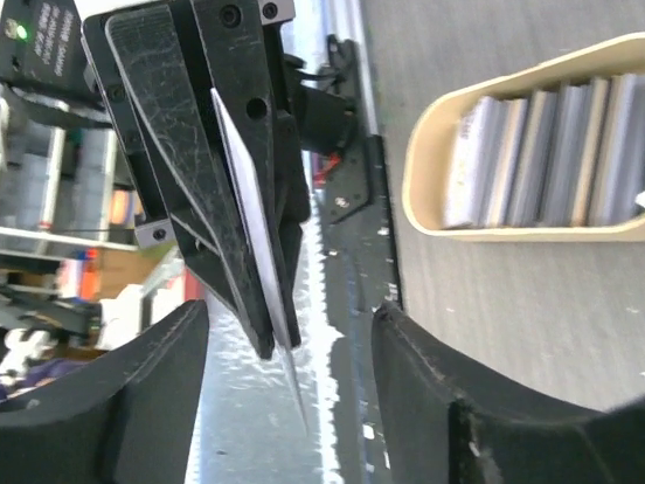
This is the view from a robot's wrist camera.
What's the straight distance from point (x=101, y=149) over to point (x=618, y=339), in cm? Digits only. 419.0
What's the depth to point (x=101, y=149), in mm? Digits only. 3924
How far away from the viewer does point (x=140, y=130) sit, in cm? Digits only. 18.4
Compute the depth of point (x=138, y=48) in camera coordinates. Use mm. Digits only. 164
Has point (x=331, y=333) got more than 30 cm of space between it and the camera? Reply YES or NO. YES.
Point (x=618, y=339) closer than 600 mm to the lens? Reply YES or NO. YES.
